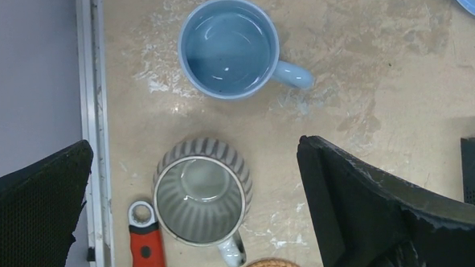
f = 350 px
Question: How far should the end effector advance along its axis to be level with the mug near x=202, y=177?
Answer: 100 mm

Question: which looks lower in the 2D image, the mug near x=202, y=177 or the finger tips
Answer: the mug near x=202, y=177

